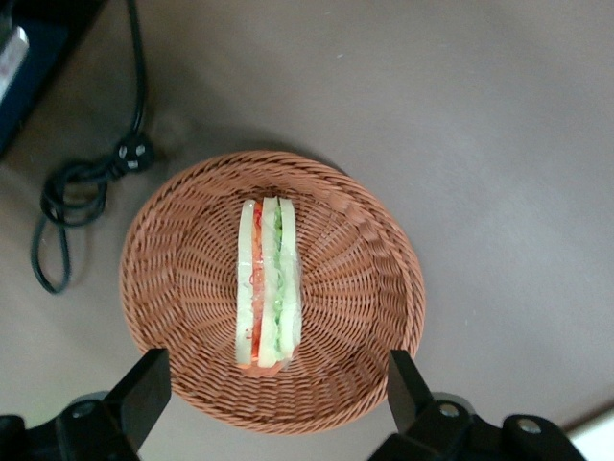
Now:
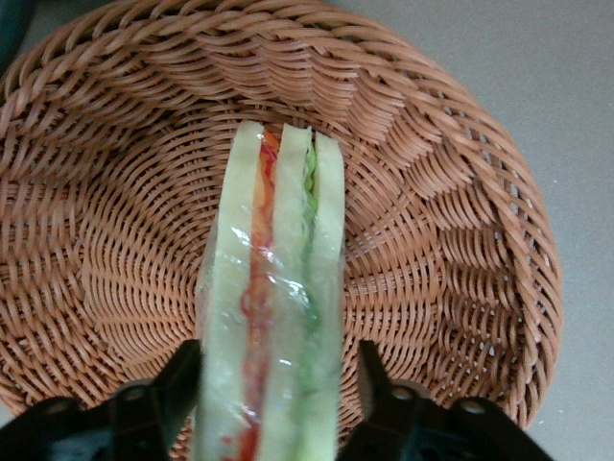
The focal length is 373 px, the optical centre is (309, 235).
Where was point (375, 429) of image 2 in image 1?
on the gripper
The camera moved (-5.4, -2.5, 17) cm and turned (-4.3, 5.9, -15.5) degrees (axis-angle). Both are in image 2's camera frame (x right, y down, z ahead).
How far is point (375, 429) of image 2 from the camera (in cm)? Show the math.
Match in image 1: it moves with the camera, so can't triangulate
Depth by eye ≈ 9.0 cm
